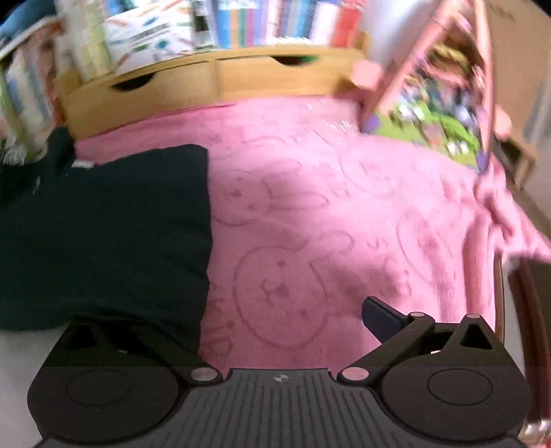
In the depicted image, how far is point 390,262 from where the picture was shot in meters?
0.20

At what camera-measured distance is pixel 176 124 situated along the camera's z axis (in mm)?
329

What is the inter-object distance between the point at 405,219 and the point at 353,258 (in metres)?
0.07

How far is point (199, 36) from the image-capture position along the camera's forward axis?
0.26 metres

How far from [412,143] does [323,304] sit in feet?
0.78

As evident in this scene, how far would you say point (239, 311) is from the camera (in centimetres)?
17.2

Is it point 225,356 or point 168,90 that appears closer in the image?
point 225,356

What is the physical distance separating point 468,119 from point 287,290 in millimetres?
290

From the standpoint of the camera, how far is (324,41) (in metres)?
0.33

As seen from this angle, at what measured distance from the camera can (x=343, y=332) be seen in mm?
167

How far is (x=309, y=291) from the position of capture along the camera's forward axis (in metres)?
0.18

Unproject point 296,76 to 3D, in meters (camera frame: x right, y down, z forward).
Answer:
(0.023, -0.239, 0.332)

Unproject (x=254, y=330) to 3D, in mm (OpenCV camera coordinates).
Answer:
(-18, 62, 165)

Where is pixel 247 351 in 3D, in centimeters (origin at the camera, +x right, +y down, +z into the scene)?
(-2.2, 7.4, 15.6)

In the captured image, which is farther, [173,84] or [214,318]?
[173,84]

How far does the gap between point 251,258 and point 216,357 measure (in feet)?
0.26

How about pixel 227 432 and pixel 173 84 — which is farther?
pixel 173 84

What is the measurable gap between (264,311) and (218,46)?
1.164ft

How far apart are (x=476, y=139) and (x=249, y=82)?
1.048 feet

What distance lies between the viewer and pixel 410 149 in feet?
0.91

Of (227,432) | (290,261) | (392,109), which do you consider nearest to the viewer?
(227,432)

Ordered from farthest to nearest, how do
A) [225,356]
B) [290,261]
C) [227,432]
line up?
[290,261] > [225,356] > [227,432]

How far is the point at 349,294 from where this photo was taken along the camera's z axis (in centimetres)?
18.3
